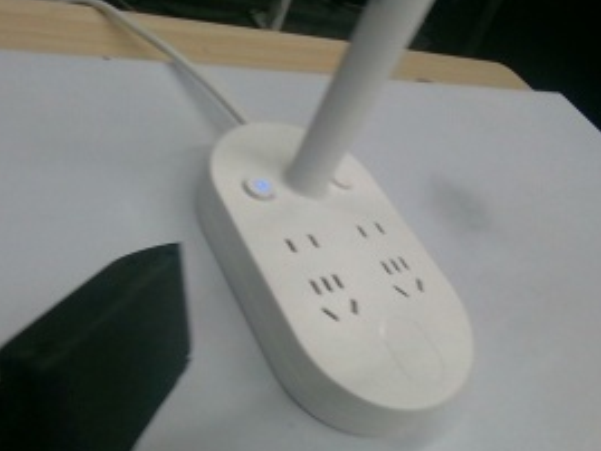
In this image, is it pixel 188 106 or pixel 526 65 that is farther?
pixel 526 65

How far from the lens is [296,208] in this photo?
0.24m

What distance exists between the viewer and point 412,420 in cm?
20.1

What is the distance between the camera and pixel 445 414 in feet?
0.77

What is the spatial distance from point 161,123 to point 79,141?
0.159 ft

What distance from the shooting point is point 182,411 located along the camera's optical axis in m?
0.19

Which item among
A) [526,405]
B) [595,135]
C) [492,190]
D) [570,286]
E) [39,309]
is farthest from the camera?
[595,135]

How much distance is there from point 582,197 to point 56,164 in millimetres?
440

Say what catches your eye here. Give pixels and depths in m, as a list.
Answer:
- lit blue button (262, 188): 0.241 m
- stem (354, 88): 0.208 m

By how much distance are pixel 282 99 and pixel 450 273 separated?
176mm

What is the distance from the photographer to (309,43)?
48.3 centimetres

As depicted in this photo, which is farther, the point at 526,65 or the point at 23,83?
the point at 526,65

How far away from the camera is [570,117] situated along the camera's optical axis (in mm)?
584

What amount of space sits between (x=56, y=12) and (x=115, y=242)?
9.02 inches

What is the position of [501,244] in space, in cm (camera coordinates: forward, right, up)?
(34.6, 15.0, -1.4)

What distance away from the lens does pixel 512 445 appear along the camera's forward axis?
0.23 m

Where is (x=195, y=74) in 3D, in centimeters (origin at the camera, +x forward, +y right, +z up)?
(32.8, -6.7, 9.8)

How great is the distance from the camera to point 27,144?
0.834ft
